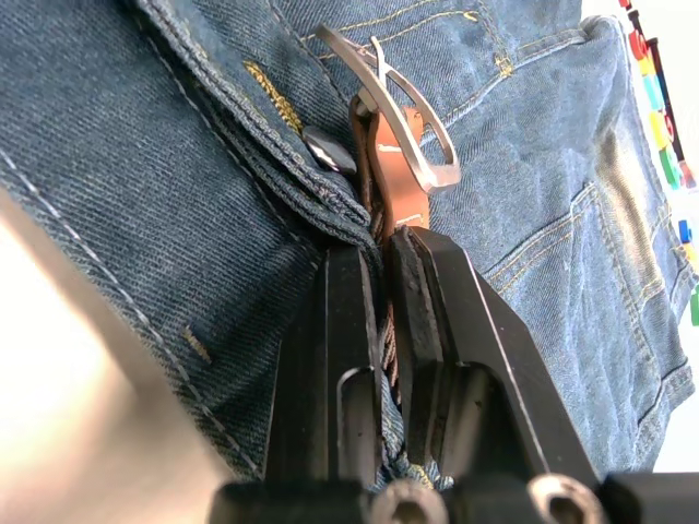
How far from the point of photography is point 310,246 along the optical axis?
0.321 feet

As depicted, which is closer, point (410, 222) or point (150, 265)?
point (150, 265)

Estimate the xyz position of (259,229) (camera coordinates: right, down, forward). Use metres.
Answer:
(-0.019, -0.006, 0.092)

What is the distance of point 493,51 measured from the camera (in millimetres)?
179

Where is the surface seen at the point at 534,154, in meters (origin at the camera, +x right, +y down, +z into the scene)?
(0.082, -0.045, 0.185)

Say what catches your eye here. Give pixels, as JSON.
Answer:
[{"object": "silver buckle", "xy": [399, 104]}]

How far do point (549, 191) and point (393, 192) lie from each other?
11.6 cm

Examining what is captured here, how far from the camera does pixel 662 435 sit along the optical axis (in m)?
0.269

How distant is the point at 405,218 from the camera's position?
0.100m

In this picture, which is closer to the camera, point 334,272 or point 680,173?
point 334,272

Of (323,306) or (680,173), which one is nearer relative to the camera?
(323,306)

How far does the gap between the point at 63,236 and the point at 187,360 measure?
3.1cm

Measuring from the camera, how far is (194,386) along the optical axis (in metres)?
0.081

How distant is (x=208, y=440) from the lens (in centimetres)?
8.3

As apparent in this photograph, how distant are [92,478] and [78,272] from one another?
0.119 ft

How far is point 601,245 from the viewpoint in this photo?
0.812 ft

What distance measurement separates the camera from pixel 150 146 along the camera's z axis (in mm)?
82
